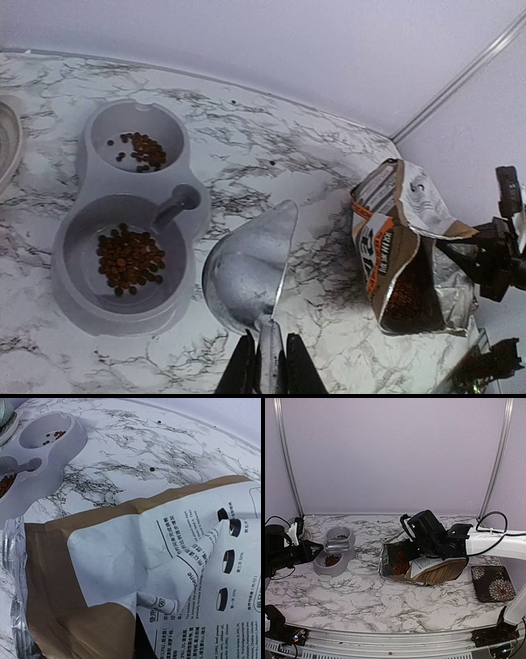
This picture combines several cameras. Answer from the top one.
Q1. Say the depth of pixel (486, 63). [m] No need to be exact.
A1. I'd say 0.64 metres.

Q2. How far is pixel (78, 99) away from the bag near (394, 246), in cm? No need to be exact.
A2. I'd say 49 centimetres.

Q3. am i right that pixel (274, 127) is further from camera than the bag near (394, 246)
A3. Yep.

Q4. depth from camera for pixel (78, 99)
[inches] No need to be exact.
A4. Somewhere near 14 inches.

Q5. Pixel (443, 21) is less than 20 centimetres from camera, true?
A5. Nope.

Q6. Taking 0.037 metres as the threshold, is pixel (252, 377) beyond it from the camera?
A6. Yep.

